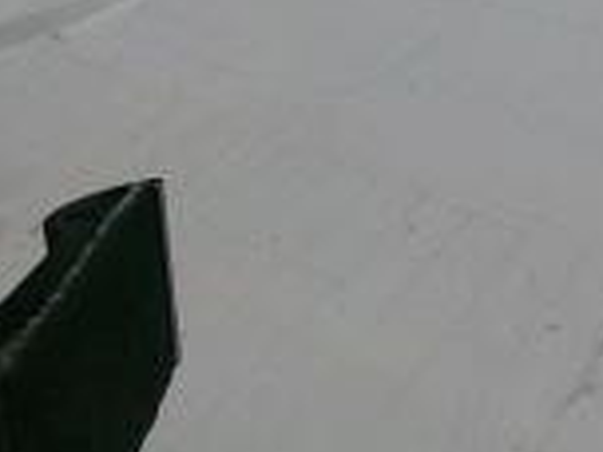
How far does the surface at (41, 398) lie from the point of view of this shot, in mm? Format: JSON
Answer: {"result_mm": 73}
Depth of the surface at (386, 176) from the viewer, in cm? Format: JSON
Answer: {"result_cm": 30.1}
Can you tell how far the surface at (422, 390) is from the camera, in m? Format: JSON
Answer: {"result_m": 0.229}
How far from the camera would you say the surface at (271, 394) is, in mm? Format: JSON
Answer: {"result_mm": 237}
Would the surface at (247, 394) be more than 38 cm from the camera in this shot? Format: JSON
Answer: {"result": false}
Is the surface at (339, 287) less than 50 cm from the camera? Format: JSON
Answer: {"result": true}
